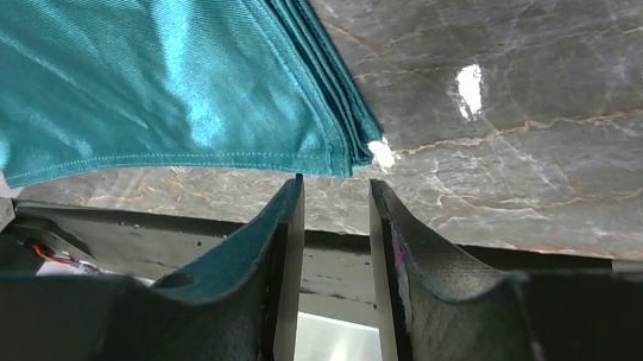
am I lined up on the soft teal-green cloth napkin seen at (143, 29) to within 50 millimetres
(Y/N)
N.
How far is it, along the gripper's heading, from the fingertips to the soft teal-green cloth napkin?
Approx. 40 millimetres.
